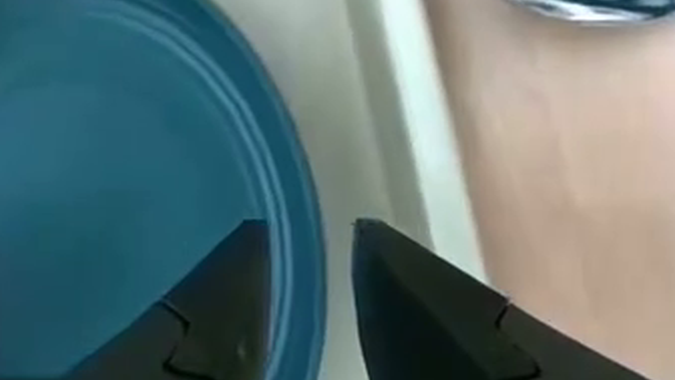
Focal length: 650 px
How far is the surface at (31, 131) to the surface at (310, 47)? A rough figure will do. Say it as you would aloud.
Ten centimetres
I'd like the distance from the camera to the surface at (105, 99). A rough figure will do. Say it as you would aloud.
Twenty centimetres
In this picture, how far from the camera is the surface at (219, 216)? A rough figure will do. Say it as you would aloud.
Nineteen centimetres
How far does the camera sit from the surface at (125, 81)? A rough figure will do. Say it as you would aloud.
Nineteen centimetres
